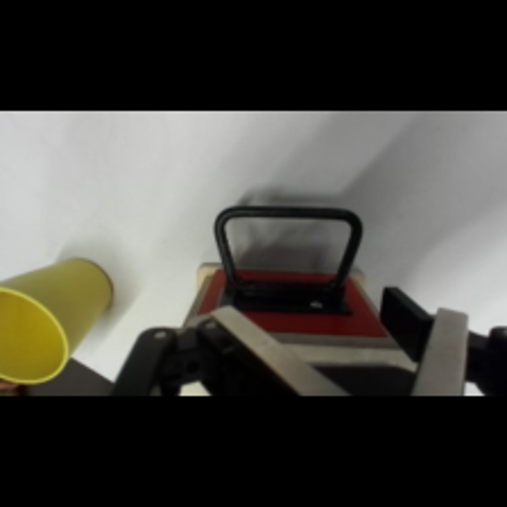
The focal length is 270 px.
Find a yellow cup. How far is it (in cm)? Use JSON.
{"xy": [41, 336], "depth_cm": 23.5}
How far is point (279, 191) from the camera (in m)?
0.22
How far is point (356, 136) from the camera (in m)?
0.21
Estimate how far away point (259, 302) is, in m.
0.18
